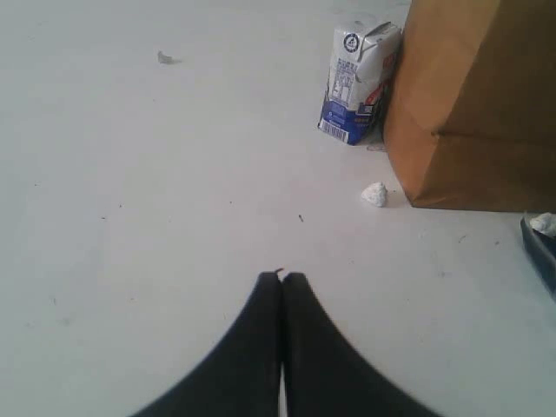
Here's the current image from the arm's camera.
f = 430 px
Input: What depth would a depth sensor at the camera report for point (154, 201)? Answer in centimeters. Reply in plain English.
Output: The camera sees point (154, 201) at a depth of 32.6 cm.
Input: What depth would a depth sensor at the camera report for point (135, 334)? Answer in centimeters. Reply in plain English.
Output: The camera sees point (135, 334) at a depth of 24.5 cm.
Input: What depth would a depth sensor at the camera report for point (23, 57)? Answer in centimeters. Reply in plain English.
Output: The camera sees point (23, 57) at a depth of 46.9 cm.
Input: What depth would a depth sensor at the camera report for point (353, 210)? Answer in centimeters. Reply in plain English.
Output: The camera sees point (353, 210) at a depth of 33.7 cm.
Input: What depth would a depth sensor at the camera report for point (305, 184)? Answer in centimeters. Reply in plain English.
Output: The camera sees point (305, 184) at a depth of 35.5 cm.
